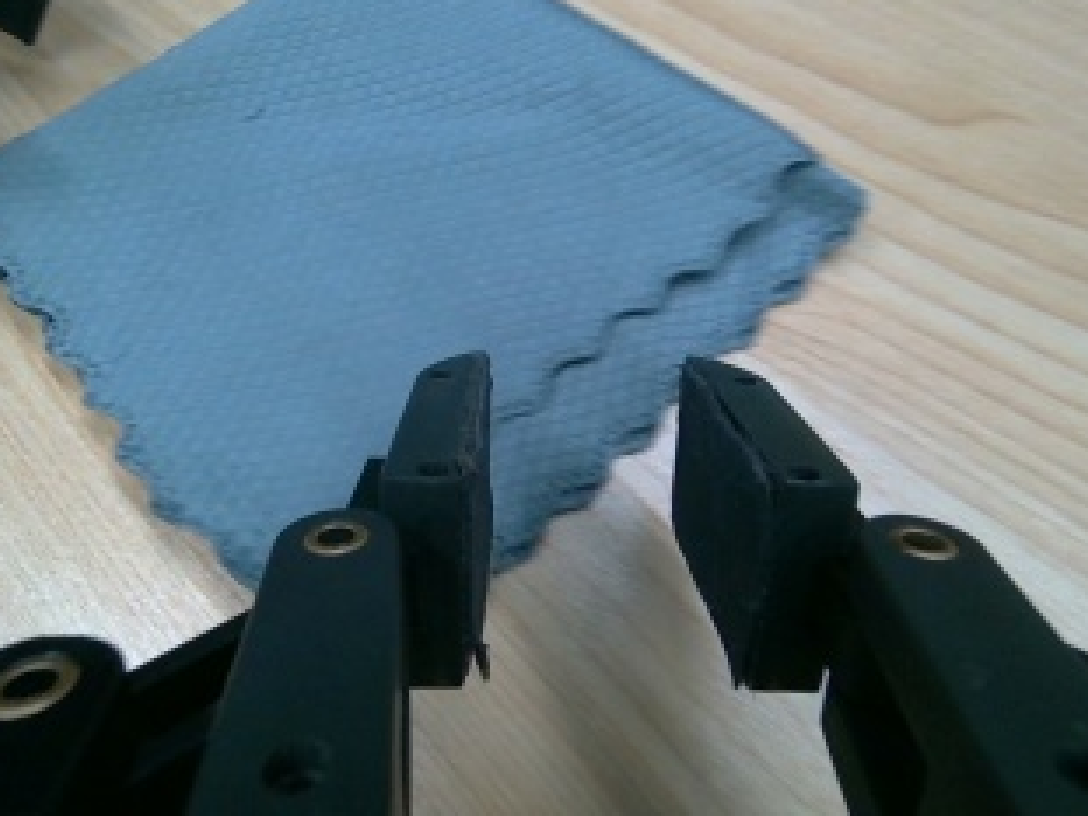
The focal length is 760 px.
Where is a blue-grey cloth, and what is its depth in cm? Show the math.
Location: (404, 176)
Edges: (120, 453), (655, 64)
Span in pixels = √((655 − 120)² + (453 − 64)²) = 661 px
Real span ≈ 13.0 cm
Depth = focal length × real span / span in pixels = 760 × 13.0 / 661 = 14.9 cm
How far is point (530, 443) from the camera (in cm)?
11.7
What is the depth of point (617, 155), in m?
0.154
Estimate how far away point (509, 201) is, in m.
0.150
